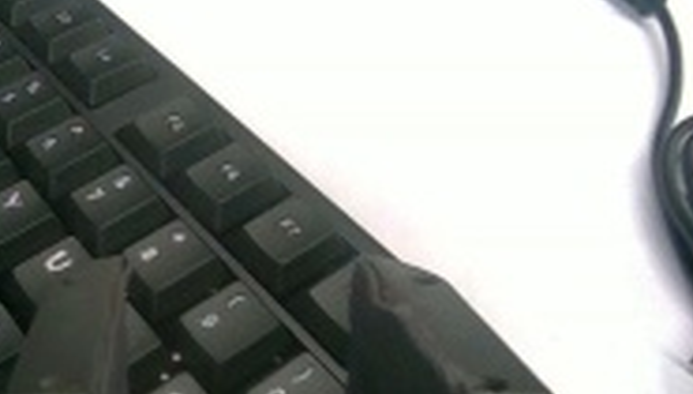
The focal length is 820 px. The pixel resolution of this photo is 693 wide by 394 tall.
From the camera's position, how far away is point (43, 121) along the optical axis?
6.85 inches

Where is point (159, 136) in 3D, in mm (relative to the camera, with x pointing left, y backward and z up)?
(40, -171, 13)

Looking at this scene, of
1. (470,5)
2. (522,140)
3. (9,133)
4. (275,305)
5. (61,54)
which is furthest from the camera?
(470,5)

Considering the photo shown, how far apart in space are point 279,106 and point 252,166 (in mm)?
49

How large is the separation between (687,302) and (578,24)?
9.5 cm

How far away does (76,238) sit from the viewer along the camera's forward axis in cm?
15.8

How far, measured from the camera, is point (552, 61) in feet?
0.79

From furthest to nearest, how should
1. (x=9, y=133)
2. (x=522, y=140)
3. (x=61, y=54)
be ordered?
(x=522, y=140) → (x=61, y=54) → (x=9, y=133)

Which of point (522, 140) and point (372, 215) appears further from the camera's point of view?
point (522, 140)

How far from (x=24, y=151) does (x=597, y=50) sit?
0.517 feet

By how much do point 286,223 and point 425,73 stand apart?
86 mm

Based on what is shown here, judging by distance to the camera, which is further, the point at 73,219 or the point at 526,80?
the point at 526,80

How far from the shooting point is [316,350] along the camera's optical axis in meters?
0.14

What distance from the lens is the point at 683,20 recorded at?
0.848 ft

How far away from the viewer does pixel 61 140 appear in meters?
0.17

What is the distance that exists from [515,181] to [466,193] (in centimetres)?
1.3

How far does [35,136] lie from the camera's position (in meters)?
0.17

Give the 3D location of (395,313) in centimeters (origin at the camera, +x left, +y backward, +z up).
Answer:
(-0.5, -8.8, -1.2)

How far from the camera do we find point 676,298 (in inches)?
7.45

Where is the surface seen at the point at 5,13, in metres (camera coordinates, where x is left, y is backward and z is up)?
(0.086, -0.199, 0.047)

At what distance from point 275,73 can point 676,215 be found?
101 millimetres

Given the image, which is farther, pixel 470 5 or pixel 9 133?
pixel 470 5

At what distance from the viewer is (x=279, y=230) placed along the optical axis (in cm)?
15.8
